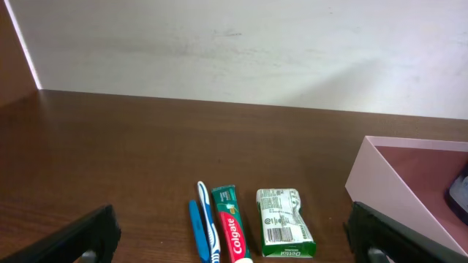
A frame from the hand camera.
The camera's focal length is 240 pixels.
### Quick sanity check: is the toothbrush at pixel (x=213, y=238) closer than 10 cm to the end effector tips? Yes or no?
no

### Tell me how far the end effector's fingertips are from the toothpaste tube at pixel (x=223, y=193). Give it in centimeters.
24

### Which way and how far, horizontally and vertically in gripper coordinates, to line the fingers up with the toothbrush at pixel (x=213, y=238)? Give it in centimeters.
2 to the left / 15 down

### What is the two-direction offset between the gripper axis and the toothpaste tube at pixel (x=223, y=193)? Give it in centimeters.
2 to the left / 15 down

